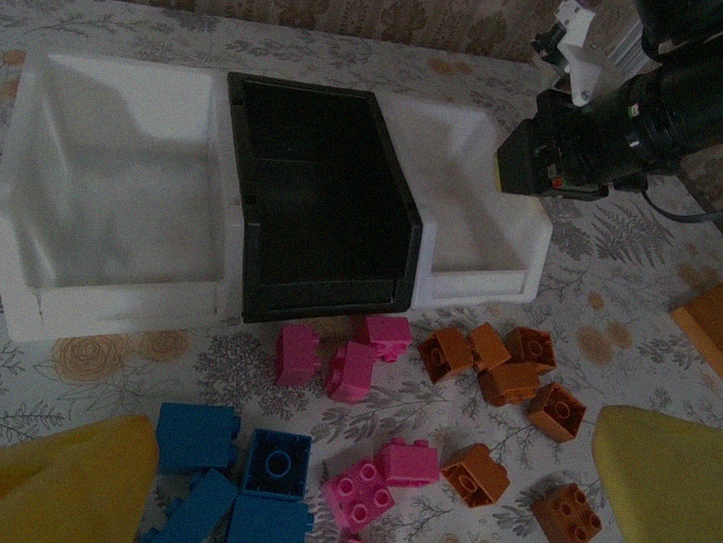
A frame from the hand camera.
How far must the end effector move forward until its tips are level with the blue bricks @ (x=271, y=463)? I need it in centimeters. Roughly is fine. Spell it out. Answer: Ten centimetres
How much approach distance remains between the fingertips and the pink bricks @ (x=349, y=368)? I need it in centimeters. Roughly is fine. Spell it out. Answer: Sixteen centimetres
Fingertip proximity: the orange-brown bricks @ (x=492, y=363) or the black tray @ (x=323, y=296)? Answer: The black tray
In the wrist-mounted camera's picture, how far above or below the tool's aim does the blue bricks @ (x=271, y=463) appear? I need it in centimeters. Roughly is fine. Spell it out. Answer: Down: twelve centimetres
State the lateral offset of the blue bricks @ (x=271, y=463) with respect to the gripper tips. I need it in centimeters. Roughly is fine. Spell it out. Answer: Left: five centimetres
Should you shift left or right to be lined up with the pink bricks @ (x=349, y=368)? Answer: Left
